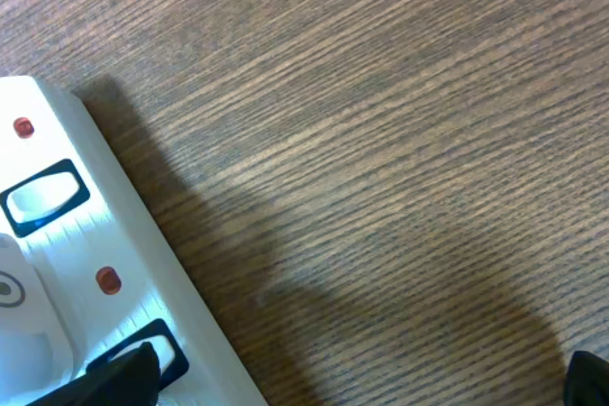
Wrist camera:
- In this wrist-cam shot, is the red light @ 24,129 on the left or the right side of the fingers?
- left
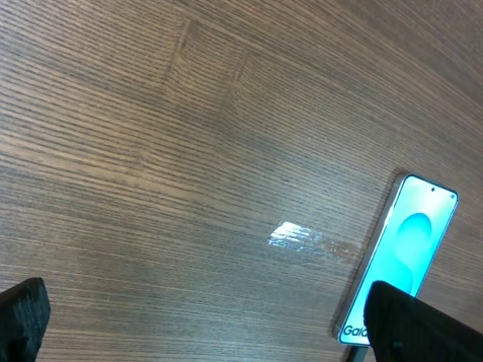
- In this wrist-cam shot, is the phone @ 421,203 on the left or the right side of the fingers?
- right
